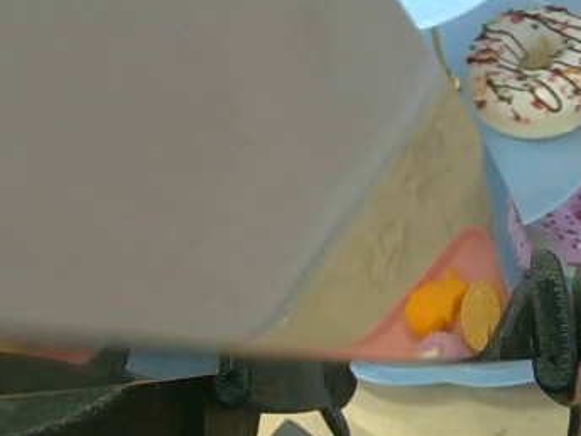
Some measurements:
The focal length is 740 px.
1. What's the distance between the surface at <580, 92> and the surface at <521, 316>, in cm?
20.2cm.
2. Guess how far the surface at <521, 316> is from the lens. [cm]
12.9cm.
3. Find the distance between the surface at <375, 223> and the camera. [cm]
10.0cm.
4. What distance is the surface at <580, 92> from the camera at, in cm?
29.8cm.
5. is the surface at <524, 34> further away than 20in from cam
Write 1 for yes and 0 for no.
0
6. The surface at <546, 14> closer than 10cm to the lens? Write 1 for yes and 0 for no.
0
